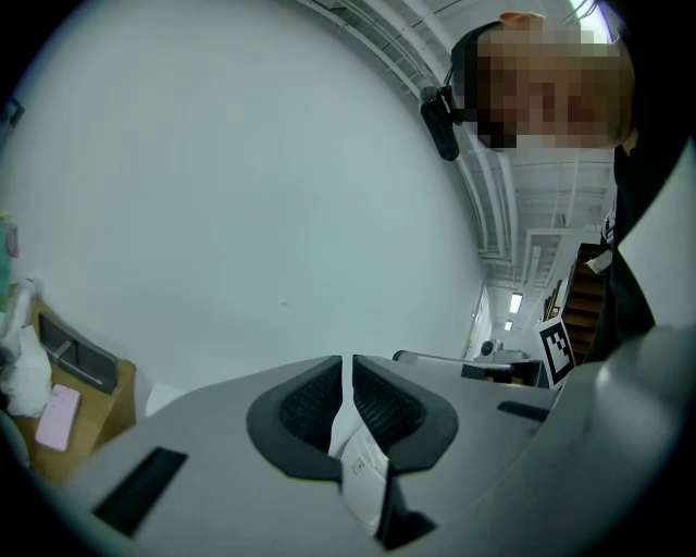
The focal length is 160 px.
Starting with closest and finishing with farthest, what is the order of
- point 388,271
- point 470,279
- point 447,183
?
1. point 388,271
2. point 447,183
3. point 470,279

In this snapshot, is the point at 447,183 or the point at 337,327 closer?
the point at 337,327

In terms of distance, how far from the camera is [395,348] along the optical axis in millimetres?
951

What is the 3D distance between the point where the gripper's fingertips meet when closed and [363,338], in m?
0.721

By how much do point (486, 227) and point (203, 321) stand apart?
102.82 inches

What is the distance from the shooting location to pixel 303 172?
0.534 m

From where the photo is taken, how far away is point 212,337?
41.4cm

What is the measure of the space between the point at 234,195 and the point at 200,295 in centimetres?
31.8

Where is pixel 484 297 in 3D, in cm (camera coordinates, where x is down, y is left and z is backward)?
(38.6, -255.6, -252.0)

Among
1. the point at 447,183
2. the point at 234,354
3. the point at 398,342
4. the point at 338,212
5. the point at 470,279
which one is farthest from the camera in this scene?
the point at 470,279

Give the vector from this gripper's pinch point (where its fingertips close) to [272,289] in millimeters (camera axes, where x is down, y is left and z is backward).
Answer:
(-10, 253, -409)

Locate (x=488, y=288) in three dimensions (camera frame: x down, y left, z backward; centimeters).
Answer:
(24.4, -286.3, -270.8)

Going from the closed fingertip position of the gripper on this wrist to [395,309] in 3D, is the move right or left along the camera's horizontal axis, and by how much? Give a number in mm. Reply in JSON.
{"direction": "right", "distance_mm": 270}

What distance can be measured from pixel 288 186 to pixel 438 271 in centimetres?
117.9

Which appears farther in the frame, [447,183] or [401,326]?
[447,183]

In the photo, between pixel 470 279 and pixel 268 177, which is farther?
pixel 470 279

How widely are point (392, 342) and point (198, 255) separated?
994 mm

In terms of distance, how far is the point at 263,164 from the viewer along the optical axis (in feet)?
1.483

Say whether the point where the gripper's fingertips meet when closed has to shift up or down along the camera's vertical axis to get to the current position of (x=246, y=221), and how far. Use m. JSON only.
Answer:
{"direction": "up", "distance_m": 0.225}

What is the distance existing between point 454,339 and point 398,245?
1.567 metres

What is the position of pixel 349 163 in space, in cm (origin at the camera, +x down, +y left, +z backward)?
(-49.6, -1.4, -64.0)

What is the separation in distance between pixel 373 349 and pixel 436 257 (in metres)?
0.825

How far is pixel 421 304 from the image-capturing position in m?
1.077

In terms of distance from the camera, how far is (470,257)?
170.4 centimetres

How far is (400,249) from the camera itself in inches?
34.79

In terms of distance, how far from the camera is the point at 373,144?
27.81 inches

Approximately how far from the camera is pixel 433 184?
3.494ft
